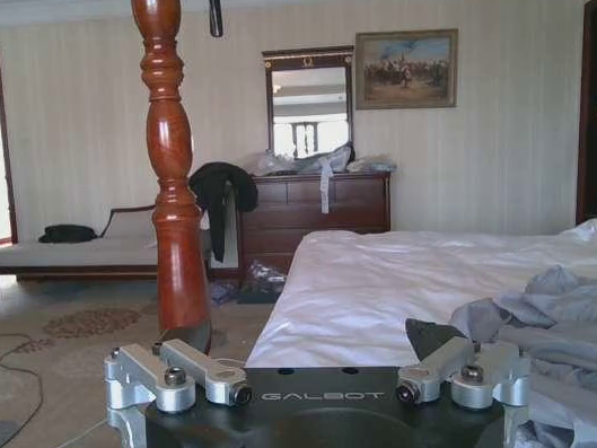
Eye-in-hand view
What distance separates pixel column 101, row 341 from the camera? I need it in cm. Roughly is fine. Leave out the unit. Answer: 247
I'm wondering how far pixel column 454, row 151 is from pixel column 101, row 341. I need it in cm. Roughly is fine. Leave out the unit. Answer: 301
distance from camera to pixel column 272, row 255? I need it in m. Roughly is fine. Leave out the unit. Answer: 3.42
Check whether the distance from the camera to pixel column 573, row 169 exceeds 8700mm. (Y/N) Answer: N
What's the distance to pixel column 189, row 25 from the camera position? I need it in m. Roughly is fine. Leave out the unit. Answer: 3.74
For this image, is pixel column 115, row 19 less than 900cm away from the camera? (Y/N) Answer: Y
